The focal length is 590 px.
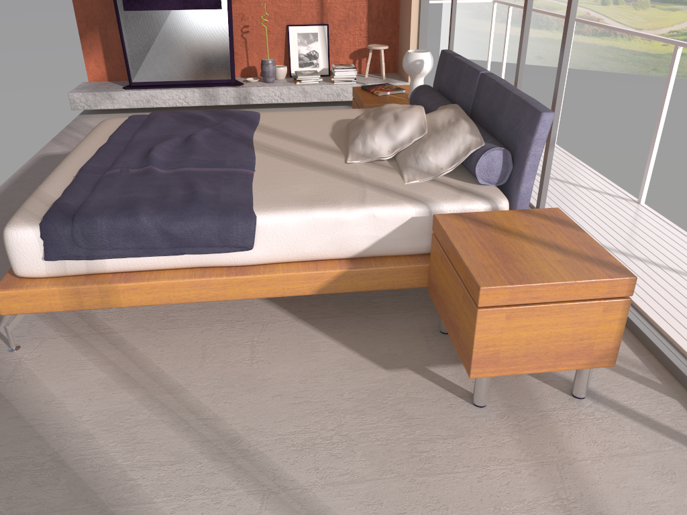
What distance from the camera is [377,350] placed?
8.62 ft

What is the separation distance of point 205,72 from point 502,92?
410 cm

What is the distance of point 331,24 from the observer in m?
6.63

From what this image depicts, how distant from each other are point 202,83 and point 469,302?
503 centimetres

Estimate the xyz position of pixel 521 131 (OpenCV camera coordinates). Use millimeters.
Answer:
(823, -584, 2749)

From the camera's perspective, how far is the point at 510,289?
6.60ft

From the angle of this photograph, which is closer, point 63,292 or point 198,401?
point 198,401

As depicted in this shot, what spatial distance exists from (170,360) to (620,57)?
21.7 metres

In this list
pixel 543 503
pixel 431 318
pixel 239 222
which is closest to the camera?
pixel 543 503

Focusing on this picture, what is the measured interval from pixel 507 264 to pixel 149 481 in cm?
144

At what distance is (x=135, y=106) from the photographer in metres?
6.23

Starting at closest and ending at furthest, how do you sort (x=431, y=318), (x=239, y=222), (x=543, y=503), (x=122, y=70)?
(x=543, y=503) < (x=239, y=222) < (x=431, y=318) < (x=122, y=70)

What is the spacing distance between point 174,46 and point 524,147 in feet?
15.0

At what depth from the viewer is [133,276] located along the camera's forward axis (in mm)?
2603

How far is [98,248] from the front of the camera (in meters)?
2.50

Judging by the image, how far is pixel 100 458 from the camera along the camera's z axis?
81.9 inches

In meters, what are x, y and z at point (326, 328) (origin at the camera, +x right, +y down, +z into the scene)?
(-0.08, 0.33, 2.78)

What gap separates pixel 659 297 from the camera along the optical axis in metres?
2.86

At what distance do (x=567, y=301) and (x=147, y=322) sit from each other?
1882 millimetres

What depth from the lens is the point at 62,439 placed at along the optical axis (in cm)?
216

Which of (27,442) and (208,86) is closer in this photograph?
(27,442)

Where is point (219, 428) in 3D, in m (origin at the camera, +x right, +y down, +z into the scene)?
(-0.46, 0.64, 2.20)

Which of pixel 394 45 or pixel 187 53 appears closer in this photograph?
pixel 187 53
